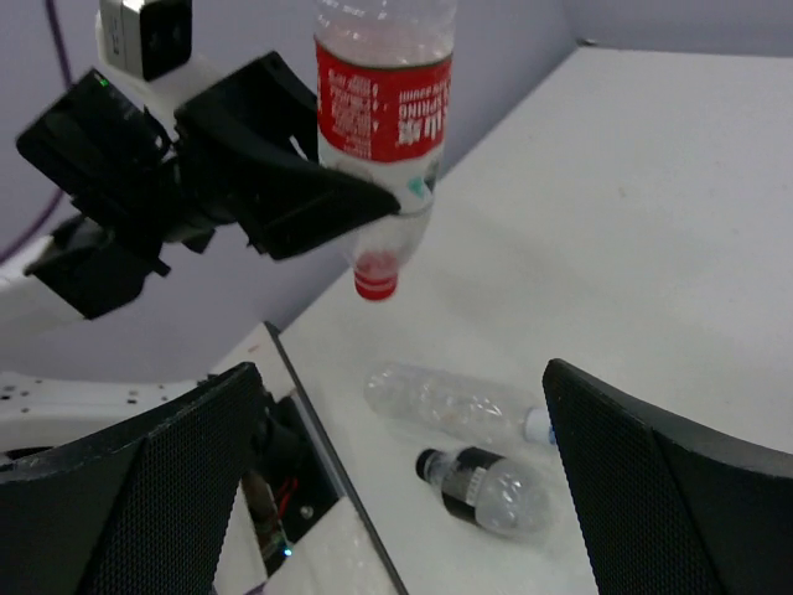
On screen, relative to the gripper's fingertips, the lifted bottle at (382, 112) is higher.
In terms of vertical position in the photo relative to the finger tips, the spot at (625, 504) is further down.
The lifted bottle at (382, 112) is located 14 centimeters from the end effector's fingertips.
